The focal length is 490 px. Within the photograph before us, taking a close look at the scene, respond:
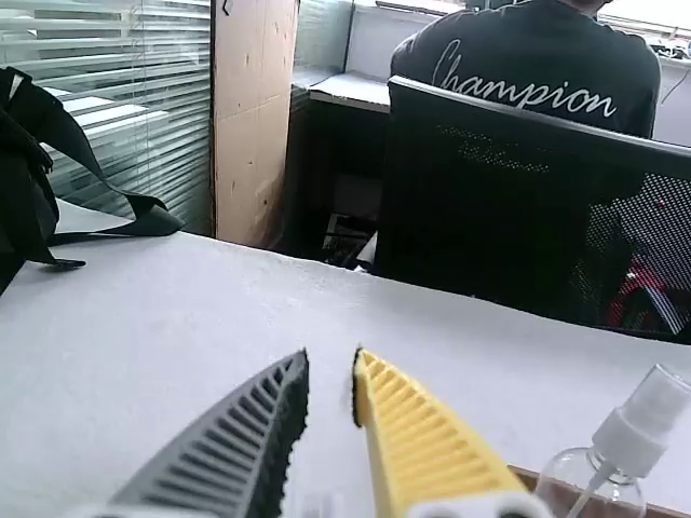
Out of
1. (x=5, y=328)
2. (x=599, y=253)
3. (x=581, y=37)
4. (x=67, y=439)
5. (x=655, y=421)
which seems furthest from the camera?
(x=581, y=37)

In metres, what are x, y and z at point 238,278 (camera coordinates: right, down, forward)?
(-0.103, 0.018, 0.464)

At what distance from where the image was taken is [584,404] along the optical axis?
1.234 feet

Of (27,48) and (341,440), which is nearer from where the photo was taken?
(341,440)

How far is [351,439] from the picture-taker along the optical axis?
30.9 cm

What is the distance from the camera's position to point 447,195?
0.568m

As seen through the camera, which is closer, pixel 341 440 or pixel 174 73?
pixel 341 440

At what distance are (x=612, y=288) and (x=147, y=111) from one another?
30.64 inches

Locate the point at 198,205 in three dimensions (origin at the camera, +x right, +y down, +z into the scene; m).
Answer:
(-0.326, -0.120, 1.075)

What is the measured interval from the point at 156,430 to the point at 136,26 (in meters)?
0.718

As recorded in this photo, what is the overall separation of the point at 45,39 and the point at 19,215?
0.354 meters

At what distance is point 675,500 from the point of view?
31.0 centimetres

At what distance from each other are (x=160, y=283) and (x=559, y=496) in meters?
0.358

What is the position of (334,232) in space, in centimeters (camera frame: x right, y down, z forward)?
(-4.8, -11.1, 197.1)

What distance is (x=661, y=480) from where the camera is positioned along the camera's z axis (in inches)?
12.72

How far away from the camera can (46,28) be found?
631 millimetres

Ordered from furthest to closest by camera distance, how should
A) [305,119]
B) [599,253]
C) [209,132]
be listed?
[305,119]
[209,132]
[599,253]

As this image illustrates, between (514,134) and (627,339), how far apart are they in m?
0.227

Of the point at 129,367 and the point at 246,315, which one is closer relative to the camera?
the point at 129,367

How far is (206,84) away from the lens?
100.5 cm

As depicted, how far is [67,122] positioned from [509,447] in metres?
0.454

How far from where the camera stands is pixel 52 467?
0.269m

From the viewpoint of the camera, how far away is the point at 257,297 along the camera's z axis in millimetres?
440
